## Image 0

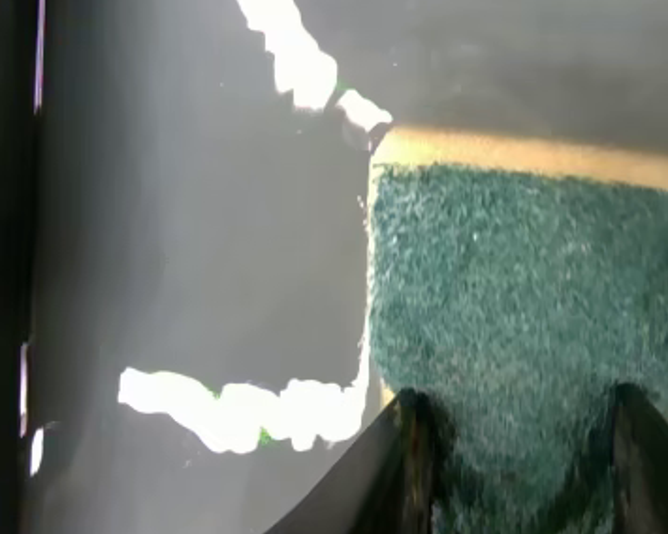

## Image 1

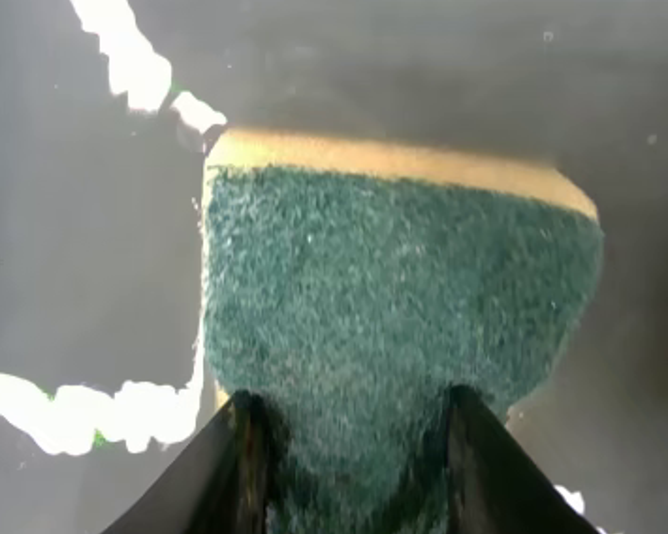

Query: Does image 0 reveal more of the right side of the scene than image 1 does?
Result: no
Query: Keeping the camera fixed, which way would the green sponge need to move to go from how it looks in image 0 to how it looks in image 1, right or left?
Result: left
